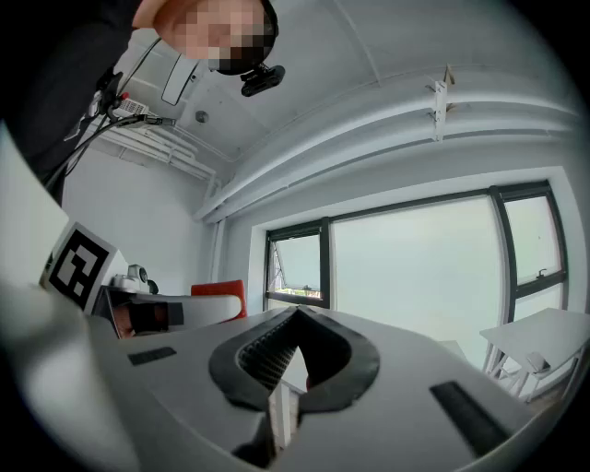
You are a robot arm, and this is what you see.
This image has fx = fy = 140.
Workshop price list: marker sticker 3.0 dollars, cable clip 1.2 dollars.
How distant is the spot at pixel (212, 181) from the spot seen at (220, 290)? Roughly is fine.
2.5 m.
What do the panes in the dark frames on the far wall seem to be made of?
They seem to be made of glass.
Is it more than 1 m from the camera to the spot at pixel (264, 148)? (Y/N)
Y.
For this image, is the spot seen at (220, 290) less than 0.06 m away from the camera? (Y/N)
N.
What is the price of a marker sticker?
3.0 dollars
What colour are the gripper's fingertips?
The gripper's fingertips are black.
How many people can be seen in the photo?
There is one person in the photo.
